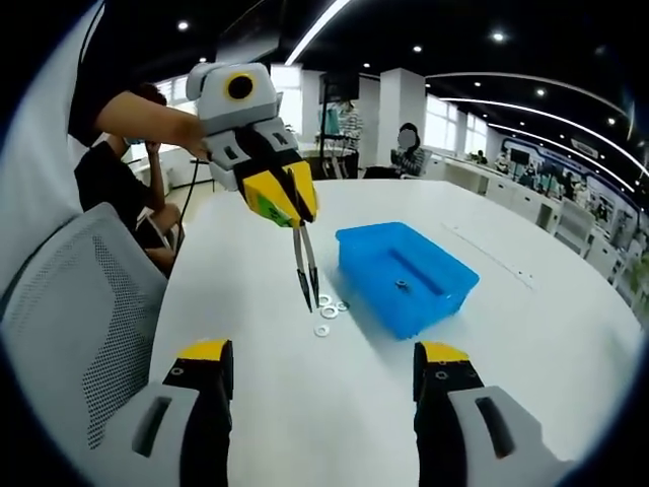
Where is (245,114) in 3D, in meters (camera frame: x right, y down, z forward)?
(-0.074, -0.124, 0.162)

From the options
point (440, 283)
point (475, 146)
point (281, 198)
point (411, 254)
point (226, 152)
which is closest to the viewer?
point (281, 198)

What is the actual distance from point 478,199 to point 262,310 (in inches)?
38.70

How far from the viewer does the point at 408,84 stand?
3.106m

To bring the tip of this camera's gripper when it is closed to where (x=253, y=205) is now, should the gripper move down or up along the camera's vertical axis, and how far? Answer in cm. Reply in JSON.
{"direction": "up", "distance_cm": 9.2}

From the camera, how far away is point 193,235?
379 mm

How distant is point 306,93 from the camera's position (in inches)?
141.59

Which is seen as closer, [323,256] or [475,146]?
[323,256]

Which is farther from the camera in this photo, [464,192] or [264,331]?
[464,192]

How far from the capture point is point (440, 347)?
125mm

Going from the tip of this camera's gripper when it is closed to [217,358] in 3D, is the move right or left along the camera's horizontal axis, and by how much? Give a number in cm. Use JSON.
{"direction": "left", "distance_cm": 7.4}

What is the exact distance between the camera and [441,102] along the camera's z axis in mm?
4082

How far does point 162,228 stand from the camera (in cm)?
72.5

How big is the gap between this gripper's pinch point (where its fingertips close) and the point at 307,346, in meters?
0.078

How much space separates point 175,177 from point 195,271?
4.597m

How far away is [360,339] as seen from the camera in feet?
0.660

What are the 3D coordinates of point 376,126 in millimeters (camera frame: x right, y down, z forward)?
(1167, -2765, 4228)

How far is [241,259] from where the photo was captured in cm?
31.8

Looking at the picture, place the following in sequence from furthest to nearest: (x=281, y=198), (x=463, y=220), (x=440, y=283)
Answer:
1. (x=463, y=220)
2. (x=440, y=283)
3. (x=281, y=198)

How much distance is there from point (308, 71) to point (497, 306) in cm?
492.0

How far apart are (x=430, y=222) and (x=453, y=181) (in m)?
2.929

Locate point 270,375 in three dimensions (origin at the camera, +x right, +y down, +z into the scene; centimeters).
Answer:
(-4.9, 11.3, 16.1)

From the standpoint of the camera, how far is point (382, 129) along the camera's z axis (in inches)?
153.63

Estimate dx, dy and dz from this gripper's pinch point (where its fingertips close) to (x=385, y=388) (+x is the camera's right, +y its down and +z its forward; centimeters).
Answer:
(4.8, 6.0, 2.7)

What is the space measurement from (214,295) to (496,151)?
8.579 m

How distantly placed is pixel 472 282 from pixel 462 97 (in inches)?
239.75
